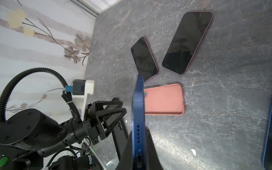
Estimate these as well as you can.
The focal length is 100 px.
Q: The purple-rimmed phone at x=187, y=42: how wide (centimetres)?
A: Around 6.9 centimeters.
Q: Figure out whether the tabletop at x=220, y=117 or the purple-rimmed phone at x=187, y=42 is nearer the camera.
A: The tabletop.
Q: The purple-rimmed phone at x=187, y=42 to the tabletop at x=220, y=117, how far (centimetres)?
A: Around 17.2 centimeters.
